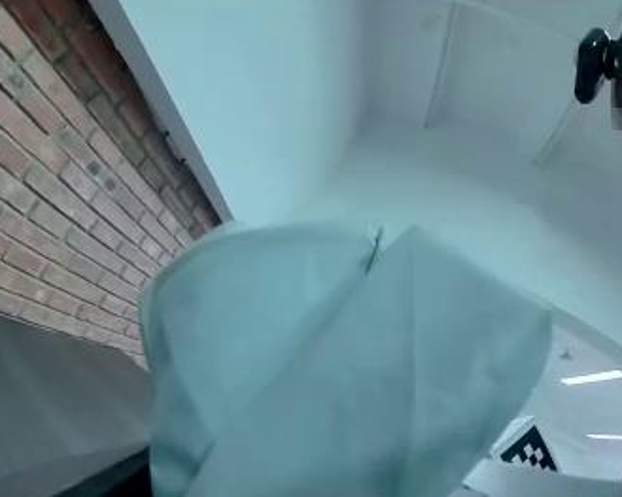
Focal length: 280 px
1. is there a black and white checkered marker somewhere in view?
yes, at the lower right
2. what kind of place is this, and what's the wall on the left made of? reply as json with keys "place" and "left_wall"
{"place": "indoors", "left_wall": "brick"}
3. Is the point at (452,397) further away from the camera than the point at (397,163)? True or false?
false
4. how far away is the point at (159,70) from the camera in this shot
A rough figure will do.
approx. 58 centimetres
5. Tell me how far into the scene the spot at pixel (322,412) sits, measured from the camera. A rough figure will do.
approx. 7 centimetres
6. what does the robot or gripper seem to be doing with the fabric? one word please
holding
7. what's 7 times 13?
7 times 13 is 91.
